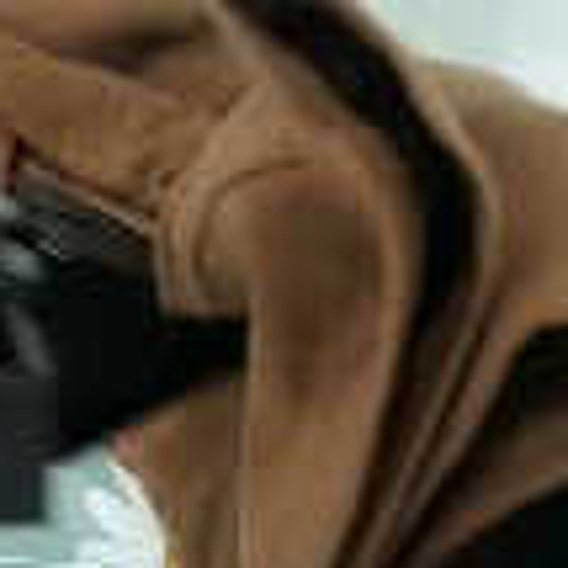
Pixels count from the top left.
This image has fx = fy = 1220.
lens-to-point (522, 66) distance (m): 0.40
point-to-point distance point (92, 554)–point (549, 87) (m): 0.25
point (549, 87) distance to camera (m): 0.40
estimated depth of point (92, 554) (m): 0.47
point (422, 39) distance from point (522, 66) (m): 0.04
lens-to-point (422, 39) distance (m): 0.42
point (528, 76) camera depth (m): 0.40
